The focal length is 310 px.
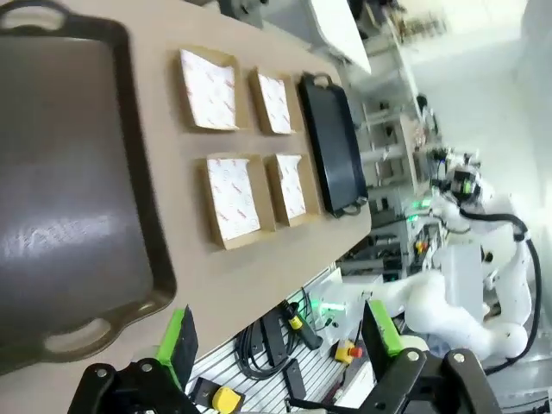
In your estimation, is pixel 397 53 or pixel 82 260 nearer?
pixel 82 260

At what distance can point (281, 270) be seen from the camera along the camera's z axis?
60.4cm

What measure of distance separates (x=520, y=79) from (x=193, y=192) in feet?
14.504

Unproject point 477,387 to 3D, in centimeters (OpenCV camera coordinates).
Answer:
(6.4, 5.6, 7.3)

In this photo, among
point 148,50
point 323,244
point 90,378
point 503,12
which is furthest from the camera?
point 503,12

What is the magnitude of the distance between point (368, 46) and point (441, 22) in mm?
1047

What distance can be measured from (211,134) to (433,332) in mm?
785

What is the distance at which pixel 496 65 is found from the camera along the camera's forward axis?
299.0 cm

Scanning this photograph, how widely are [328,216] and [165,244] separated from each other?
1.635 ft

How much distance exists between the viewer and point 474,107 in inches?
135.33

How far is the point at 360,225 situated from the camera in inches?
38.05

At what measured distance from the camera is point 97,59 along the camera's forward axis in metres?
0.333

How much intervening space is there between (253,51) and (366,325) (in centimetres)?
64.4

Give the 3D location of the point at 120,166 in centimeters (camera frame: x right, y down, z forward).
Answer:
(-19.3, -5.5, 35.3)

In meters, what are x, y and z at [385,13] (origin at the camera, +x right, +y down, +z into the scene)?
(1.366, -2.470, 3.185)

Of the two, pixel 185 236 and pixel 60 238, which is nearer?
pixel 60 238

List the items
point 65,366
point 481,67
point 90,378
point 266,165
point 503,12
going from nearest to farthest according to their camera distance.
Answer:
point 90,378, point 65,366, point 266,165, point 503,12, point 481,67

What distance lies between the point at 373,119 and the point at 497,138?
69.09 inches

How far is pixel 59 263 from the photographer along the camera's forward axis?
0.277 meters

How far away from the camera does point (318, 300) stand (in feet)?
3.189

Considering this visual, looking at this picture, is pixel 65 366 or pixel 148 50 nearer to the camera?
pixel 65 366

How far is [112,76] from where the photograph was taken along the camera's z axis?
35.1 centimetres

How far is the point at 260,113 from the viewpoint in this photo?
1.973 ft
